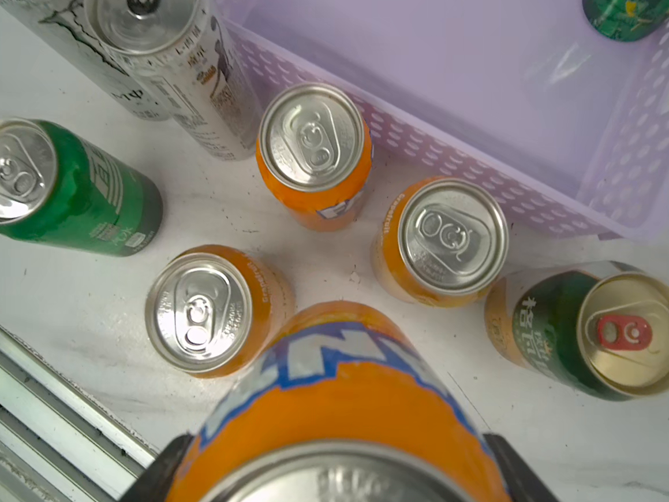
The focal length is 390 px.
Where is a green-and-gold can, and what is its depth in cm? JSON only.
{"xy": [593, 323], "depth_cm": 18.8}
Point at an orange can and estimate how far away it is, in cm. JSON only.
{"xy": [313, 142], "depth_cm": 20.3}
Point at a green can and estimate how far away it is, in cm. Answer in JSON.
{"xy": [51, 193], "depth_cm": 20.4}
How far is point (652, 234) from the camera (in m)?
0.222
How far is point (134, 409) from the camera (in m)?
0.298
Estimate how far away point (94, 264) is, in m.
0.314
